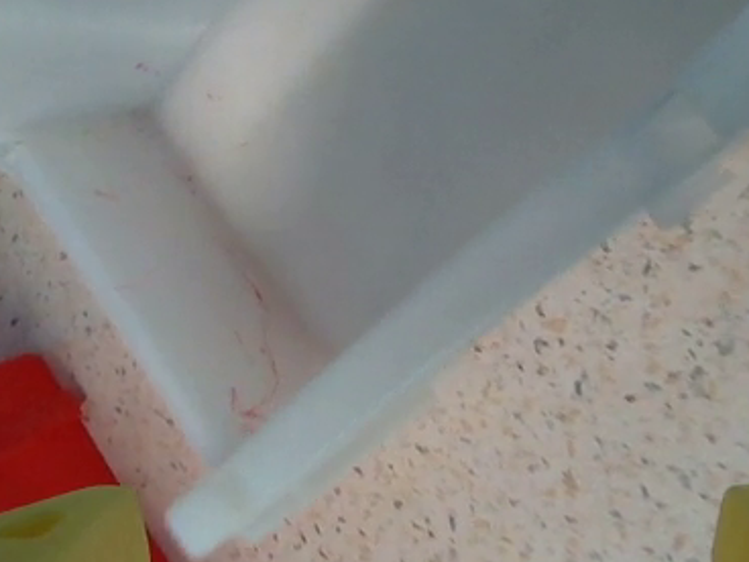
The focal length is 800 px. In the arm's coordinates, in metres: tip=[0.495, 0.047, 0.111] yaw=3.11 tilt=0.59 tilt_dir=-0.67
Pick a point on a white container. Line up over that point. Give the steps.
White container: at (334, 29)
Going straight down, the gripper lands at: (625, 341)
Offset right in the picture ≈ -0.071 m
Offset up in the picture ≈ 0.071 m
Picture right, in the arm's axes = (cos(yaw), sin(yaw)) = (cos(3.11), sin(3.11)) = (-1.000, 0.032)
Picture up, in the arm's axes = (-sin(yaw), cos(yaw)) = (-0.032, -1.000)
Move = offset right × picture right + offset up × picture up = -0.071 × (-1.000, 0.032) + 0.071 × (-0.032, -1.000) = (0.069, -0.073) m
Goal = tip + move = (0.495, 0.047) + (0.069, -0.073) = (0.564, -0.026) m
Distance to move = √(0.069² + (-0.073)²) = 0.100 m
Lined up before moving (within 0.02 m)? 0.100 ≥ 0.02, so no
